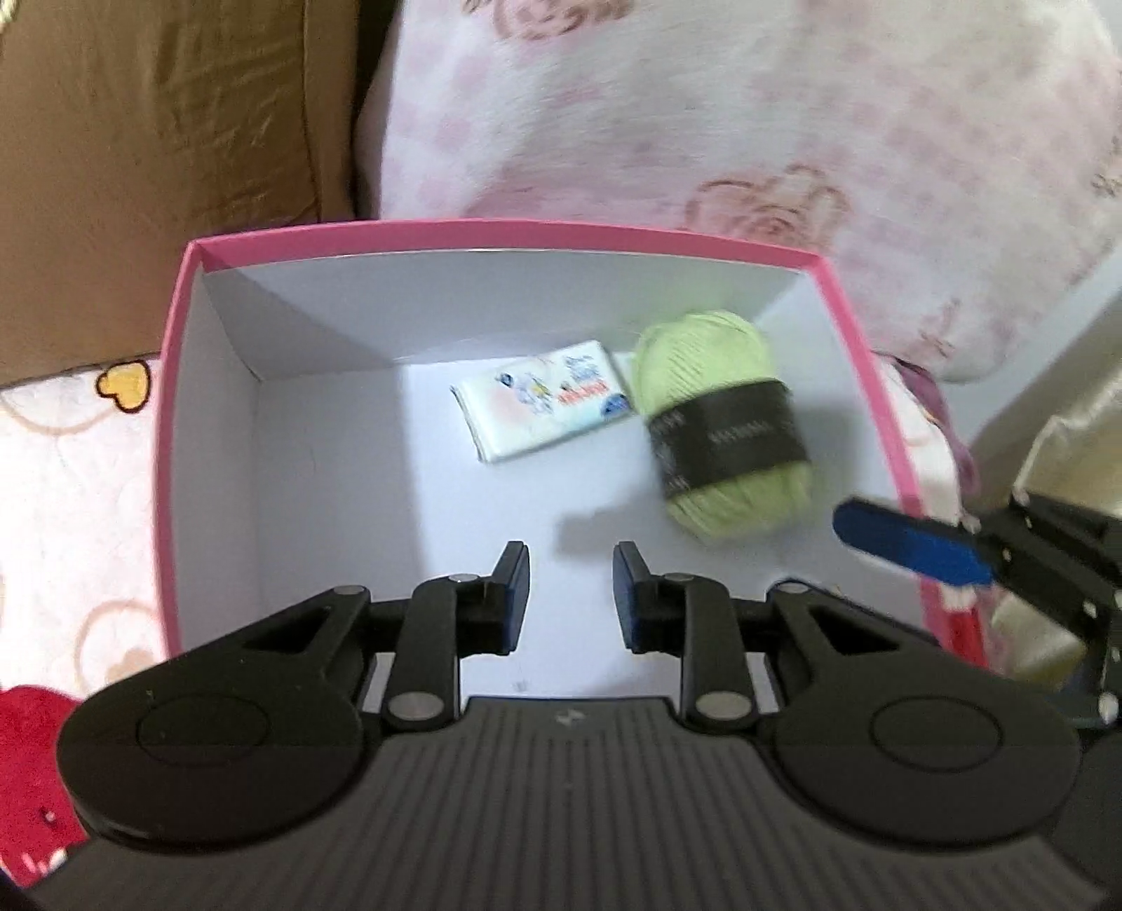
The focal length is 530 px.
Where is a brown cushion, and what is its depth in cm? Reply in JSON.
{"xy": [155, 176], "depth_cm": 12.7}
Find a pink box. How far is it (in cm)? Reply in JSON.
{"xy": [491, 235], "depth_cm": 18.3}
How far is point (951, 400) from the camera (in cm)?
74.5
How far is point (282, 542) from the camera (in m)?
0.213
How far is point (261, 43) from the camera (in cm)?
11.7
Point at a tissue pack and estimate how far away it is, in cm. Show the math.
Location: (544, 411)
Endpoints: (526, 357), (557, 442)
Size in the image = sqrt((557 - 526)^2 + (442 - 357)^2) = 90 px
True size ≈ 4.5 cm
Distance = focal length * true size / size in the image = 530 * 4.5 / 90 = 26.5 cm
